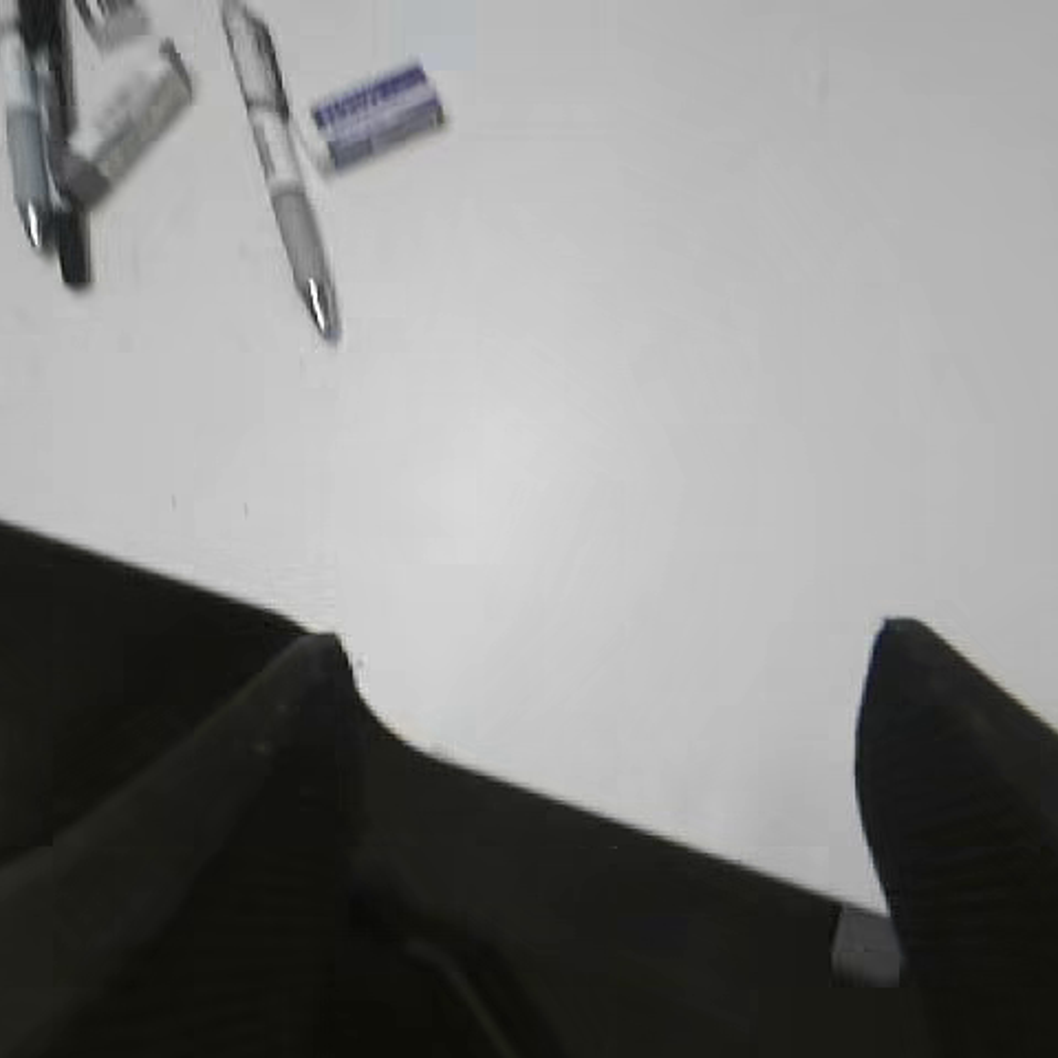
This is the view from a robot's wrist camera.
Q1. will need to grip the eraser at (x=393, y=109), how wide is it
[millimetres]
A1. ~23 millimeters

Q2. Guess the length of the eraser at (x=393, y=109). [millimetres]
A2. ~49 millimeters

